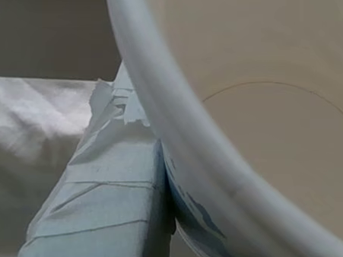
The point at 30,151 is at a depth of 27.4 inches.
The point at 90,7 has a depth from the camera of 13.9 inches.
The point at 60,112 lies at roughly 27.3 inches from the camera.
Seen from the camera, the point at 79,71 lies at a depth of 16.1 inches.
